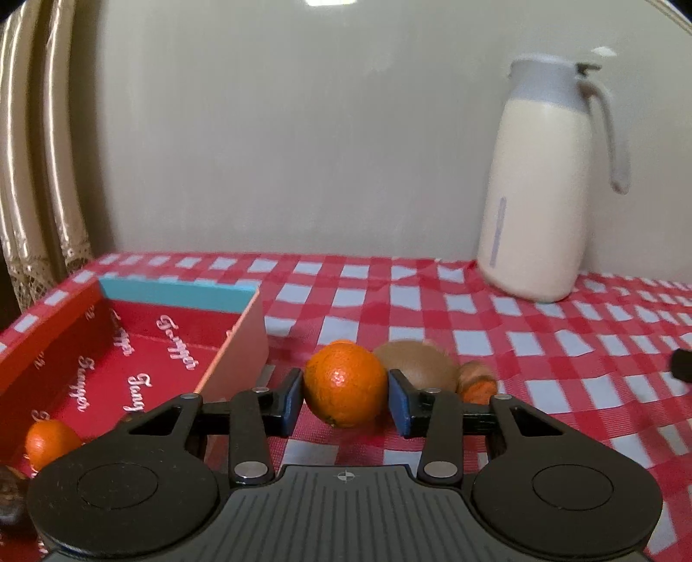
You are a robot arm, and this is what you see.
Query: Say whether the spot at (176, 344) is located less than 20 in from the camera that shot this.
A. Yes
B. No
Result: A.
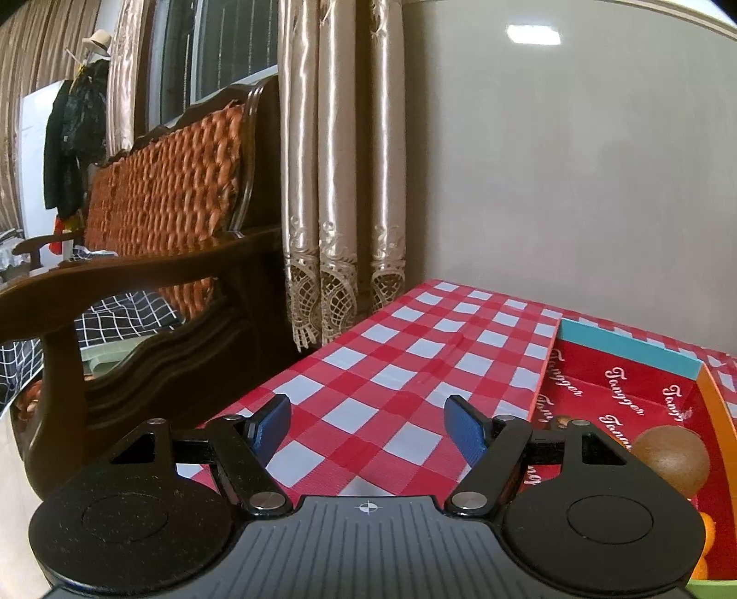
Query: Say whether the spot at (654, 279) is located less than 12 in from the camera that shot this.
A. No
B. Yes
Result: A.
